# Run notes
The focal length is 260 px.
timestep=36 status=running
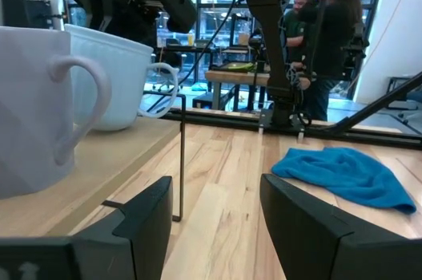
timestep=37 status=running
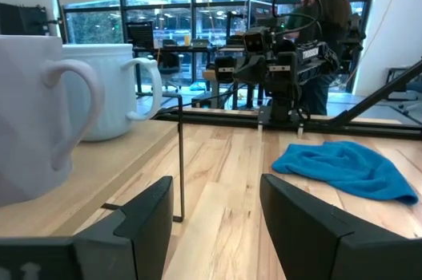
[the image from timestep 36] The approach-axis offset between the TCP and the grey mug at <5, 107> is 3.9 cm.
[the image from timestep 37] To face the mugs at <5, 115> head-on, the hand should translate 11.2 cm to the left and 2.1 cm up.
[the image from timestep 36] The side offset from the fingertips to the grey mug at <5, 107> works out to 11.0 cm to the left.
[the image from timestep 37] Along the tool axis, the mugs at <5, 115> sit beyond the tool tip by 4.0 cm.
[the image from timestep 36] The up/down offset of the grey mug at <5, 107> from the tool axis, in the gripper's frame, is 2.6 cm up.
